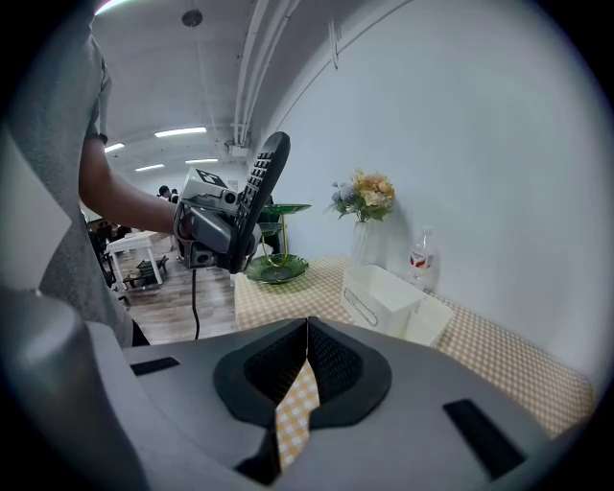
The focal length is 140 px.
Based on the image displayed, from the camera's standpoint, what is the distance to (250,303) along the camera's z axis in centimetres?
39.5

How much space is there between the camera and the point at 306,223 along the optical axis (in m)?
1.306

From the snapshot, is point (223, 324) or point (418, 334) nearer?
point (418, 334)

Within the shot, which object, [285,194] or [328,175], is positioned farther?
[285,194]

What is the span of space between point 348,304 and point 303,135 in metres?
1.399

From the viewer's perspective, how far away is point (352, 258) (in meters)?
0.560

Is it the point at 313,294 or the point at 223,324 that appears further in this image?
the point at 223,324

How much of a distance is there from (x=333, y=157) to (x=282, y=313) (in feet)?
2.981

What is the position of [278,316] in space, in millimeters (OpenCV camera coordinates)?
(-70, 178, 348)

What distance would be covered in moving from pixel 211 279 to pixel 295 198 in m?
1.666

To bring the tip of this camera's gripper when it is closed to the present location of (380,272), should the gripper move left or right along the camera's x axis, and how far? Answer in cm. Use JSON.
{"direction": "right", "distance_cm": 22.1}

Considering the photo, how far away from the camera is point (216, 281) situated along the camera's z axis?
1841mm

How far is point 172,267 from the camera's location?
2163 mm

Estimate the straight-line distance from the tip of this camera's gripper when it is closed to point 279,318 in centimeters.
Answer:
27.5

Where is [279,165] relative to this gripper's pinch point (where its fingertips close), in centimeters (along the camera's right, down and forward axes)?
(-1.6, -12.5, 1.0)

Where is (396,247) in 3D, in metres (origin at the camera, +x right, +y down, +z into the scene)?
(0.378, 0.001, 0.547)

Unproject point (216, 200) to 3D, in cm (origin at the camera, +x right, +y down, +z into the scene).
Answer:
(-14.0, -7.3, 19.9)

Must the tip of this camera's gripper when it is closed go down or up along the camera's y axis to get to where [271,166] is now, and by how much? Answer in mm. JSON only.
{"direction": "up", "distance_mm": 123}

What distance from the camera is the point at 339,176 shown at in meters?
0.813

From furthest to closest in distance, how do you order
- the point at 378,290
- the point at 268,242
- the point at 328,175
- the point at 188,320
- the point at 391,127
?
the point at 268,242, the point at 188,320, the point at 328,175, the point at 391,127, the point at 378,290

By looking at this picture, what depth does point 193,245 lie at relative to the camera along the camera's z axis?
18.6cm

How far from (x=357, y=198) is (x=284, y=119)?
1817 mm

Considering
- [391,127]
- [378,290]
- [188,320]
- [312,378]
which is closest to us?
[312,378]

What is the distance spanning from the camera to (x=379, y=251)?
2.074 feet

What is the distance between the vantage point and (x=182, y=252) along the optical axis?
0.636ft

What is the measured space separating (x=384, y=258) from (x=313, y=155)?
0.940 m

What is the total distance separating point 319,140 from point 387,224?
2.650ft
